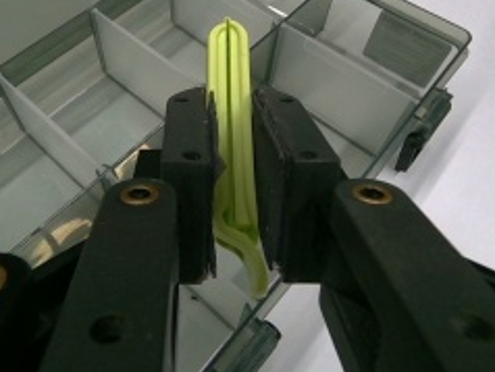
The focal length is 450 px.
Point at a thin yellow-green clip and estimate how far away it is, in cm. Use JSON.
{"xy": [227, 84], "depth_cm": 9.9}
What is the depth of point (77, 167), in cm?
17.0
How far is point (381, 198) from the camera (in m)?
0.073
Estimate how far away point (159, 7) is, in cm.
23.4
